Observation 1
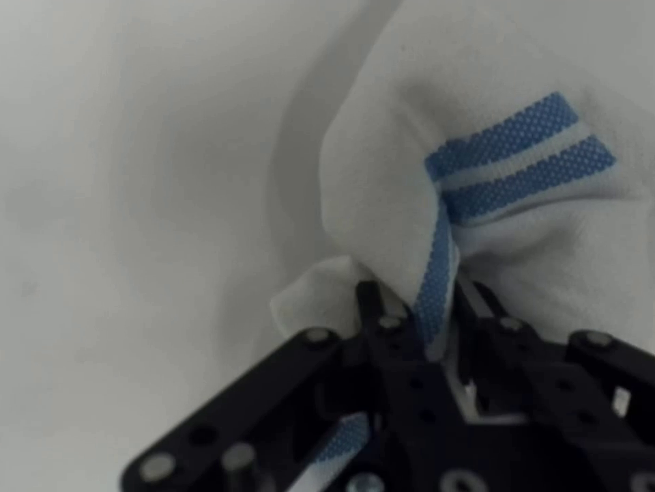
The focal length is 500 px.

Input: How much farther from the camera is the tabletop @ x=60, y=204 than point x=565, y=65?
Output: 0.033 meters
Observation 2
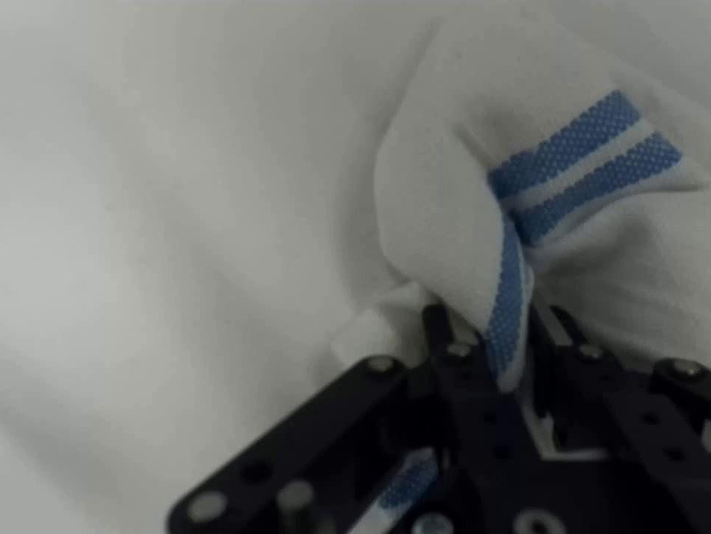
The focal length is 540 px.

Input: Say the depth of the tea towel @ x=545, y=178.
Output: 0.149 meters
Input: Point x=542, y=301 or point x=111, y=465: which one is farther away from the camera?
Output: point x=111, y=465
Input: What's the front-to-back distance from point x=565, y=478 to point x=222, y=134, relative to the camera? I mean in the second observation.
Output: 0.083 meters
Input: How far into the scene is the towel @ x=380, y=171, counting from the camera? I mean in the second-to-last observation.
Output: 0.159 meters
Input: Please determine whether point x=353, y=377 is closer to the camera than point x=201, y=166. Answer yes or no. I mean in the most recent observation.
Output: yes
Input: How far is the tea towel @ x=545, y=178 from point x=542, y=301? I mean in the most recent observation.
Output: 0.038 meters
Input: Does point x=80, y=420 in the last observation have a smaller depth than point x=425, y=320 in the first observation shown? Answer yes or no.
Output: no
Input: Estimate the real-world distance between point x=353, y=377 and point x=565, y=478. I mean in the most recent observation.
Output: 0.048 meters
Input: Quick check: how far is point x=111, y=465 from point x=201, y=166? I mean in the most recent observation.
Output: 0.106 meters
